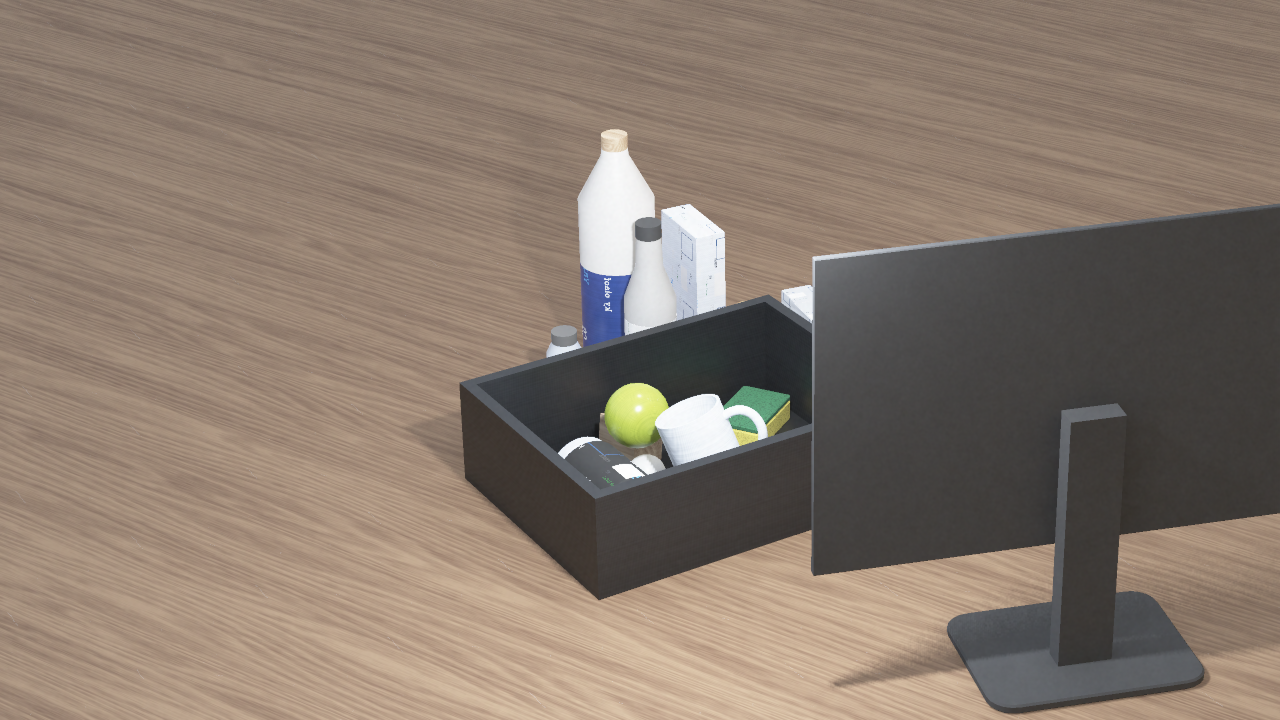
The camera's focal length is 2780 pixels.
The box at (693, 260) farther than the monitor at (1049, 426) by? A rough figure will do. Write numbers in words.

sixty-four centimetres

I need to know: is the surface at (477, 218) over 200 centimetres from the camera? (yes/no)

yes

Say which is nearer to the lens: the surface at (657, 60) or the surface at (627, 454).

the surface at (627, 454)

Is the surface at (566, 482) nearer than 100 centimetres to the camera or not? (yes/no)

no

Which is nearer to the camera, would you say: the surface at (871, 428) or the surface at (783, 292)?

the surface at (871, 428)

Tell me the distance between the camera and the surface at (520, 238). A rough figure will do. Write numbers in words.

three hundred sixty-four centimetres

